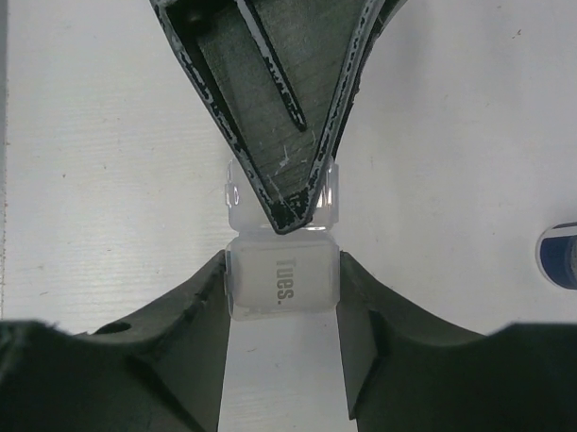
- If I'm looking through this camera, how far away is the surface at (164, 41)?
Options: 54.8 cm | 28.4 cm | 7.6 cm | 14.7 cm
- 28.4 cm
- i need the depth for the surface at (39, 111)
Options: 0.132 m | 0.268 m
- 0.268 m
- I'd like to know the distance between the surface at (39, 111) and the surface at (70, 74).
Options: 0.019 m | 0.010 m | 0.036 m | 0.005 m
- 0.036 m
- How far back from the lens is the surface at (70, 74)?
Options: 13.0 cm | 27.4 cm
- 27.4 cm
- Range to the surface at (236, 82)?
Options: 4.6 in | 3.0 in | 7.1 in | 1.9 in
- 4.6 in
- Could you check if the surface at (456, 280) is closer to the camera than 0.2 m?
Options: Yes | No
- No
